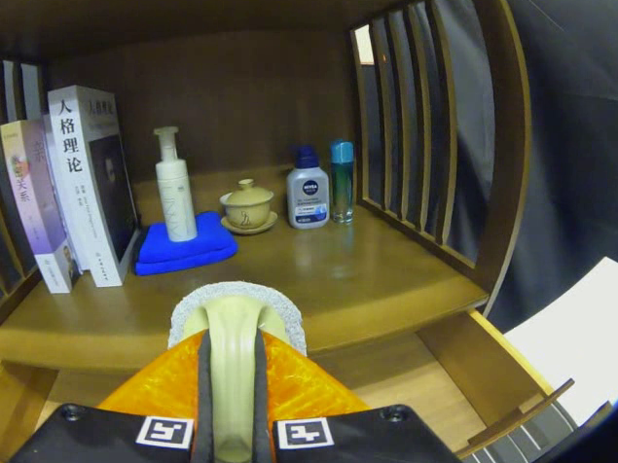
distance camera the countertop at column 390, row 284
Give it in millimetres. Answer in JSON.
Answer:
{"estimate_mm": 344}
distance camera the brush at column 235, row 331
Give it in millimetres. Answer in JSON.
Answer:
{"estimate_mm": 130}
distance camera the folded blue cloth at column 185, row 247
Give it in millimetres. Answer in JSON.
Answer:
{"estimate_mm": 383}
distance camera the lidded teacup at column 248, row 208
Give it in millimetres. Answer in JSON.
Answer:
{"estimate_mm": 448}
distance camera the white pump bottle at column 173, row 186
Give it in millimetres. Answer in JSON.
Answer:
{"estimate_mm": 396}
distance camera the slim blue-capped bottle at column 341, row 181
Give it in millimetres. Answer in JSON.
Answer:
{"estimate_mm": 491}
